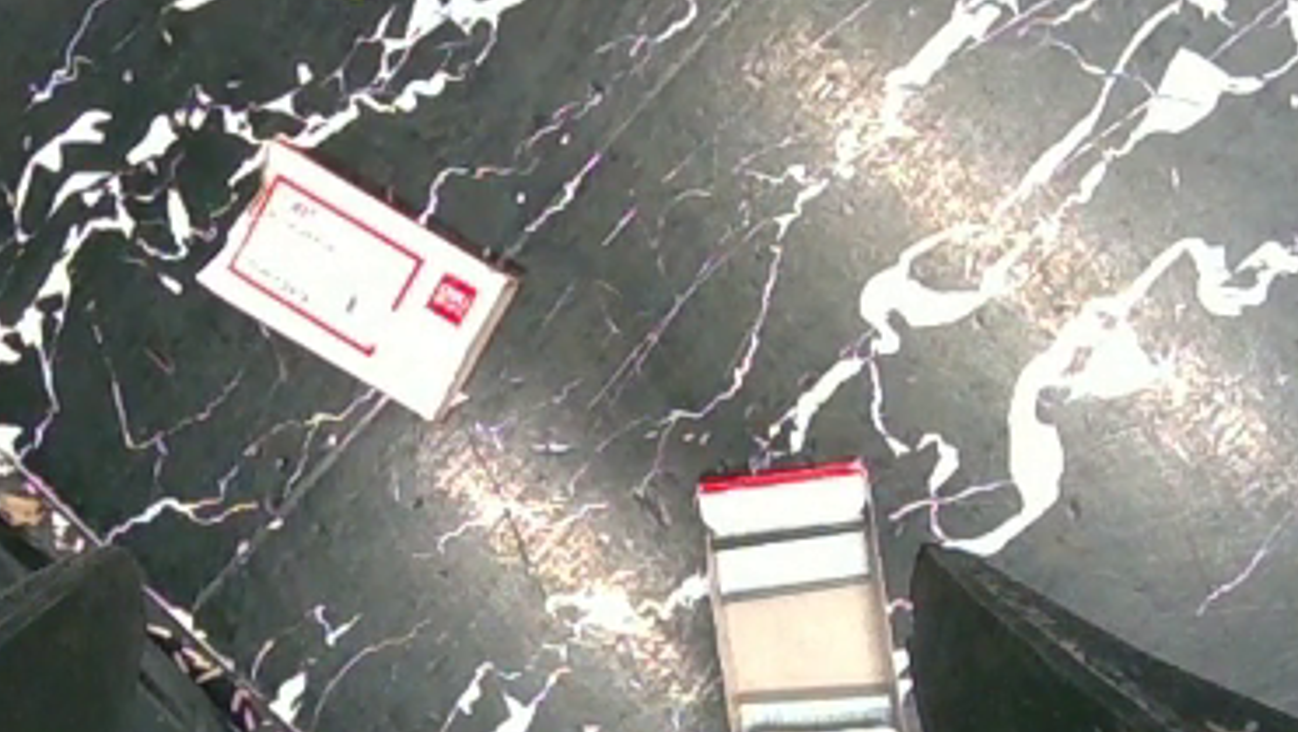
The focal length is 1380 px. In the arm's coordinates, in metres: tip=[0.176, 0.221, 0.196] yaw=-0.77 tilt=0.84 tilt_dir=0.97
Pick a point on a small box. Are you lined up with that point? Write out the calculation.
Small box: at (348, 278)
Going straight down, the gripper lands at: (664, 451)
Offset right in the image ≈ -0.073 m
Offset up in the image ≈ 0.041 m
Image right, in the arm's axes = (cos(yaw), sin(yaw)) = (cos(-0.77), sin(-0.77)) = (0.718, -0.696)
Image up, in the arm's axes = (-sin(yaw), cos(yaw)) = (0.696, 0.718)
Move = offset right × image right + offset up × image up = -0.073 × (0.718, -0.696) + 0.041 × (0.696, 0.718) = (-0.024, 0.080) m
Target = tip + move = (0.176, 0.221) + (-0.024, 0.080) = (0.152, 0.301) m
Distance to move = √((-0.024)² + 0.080²) = 0.084 m
Lined up (within 0.02 m)? 0.084 ≥ 0.02, so no
